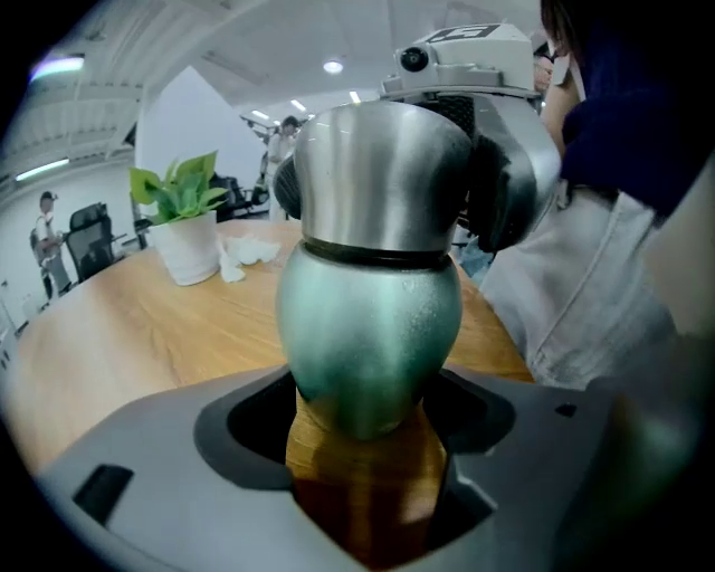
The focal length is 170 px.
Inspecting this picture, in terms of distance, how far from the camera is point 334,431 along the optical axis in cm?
7.8

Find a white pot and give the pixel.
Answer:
(187,246)

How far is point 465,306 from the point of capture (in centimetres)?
19.9

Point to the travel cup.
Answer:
(368, 325)

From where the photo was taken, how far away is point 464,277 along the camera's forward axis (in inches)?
10.61
